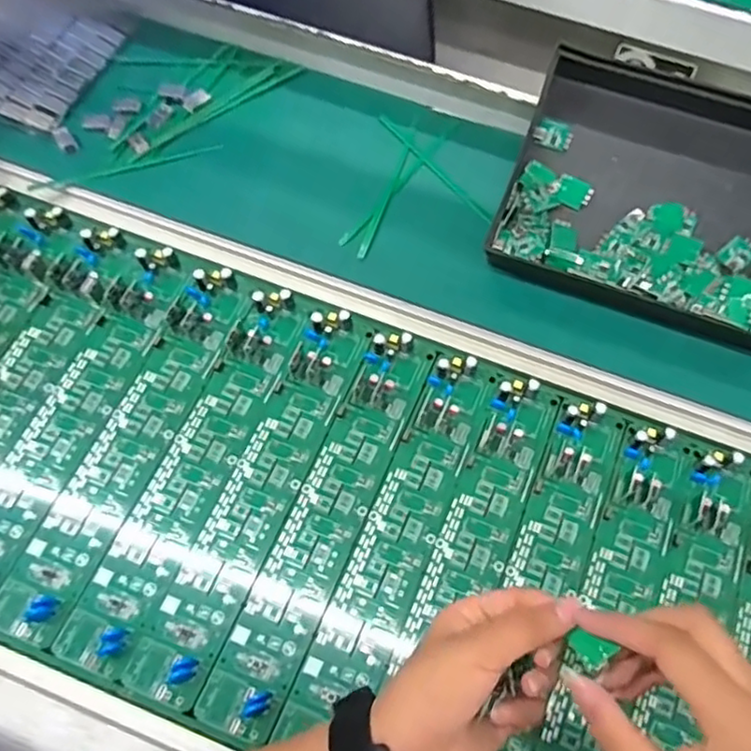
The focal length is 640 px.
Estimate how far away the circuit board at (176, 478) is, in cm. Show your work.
Edges: (281, 305), (77, 670)
True size ≈ 27.9 cm
Size in the image = √((281 − 77)² + (670 − 305)²) = 418 px
Depth = focal length × true size ÷ size in the image = 640 × 27.9 ÷ 418 = 42.7 cm
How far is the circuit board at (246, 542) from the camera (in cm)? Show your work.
Edges: (307, 323), (128, 693)
True size ≈ 27.2 cm
Size in the image = √((307 − 128)² + (693 − 323)²) = 411 px
Depth = focal length × true size ÷ size in the image = 640 × 27.2 ÷ 411 = 42.4 cm
